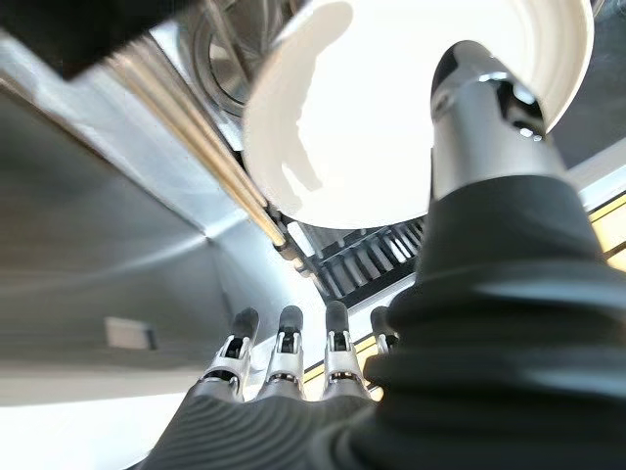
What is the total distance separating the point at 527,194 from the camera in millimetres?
61

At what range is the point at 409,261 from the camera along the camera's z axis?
37.2 cm

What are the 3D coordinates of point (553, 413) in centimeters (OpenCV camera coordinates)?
(3.5, 2.5, 4.3)

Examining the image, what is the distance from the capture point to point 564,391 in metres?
0.043

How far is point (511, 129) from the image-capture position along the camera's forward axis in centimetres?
7.0

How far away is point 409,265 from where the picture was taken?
37.1 centimetres

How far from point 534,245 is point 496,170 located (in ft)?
0.061

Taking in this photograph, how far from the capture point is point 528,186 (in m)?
0.062

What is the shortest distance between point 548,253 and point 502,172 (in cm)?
2.0

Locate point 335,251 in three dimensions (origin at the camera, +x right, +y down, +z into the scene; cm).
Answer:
(3.0, 1.5, 38.3)

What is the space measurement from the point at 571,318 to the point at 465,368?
1.9 centimetres

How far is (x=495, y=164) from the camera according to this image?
6.6 centimetres

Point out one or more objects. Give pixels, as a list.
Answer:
- rack bars (197, 128)
- plate (391, 117)

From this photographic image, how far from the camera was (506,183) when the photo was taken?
63 mm
